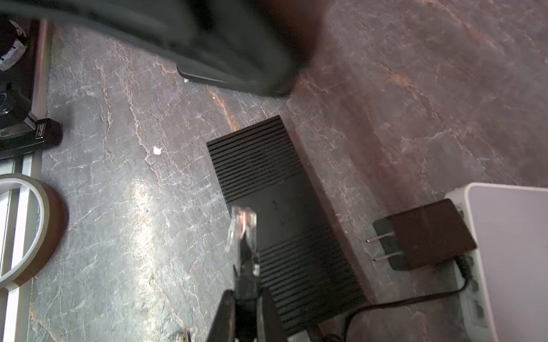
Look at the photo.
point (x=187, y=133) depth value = 22.4 cm
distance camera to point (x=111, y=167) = 20.7 cm
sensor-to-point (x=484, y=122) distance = 24.6 cm
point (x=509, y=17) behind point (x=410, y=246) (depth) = 11.2 cm
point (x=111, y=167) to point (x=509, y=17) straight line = 43.2 cm
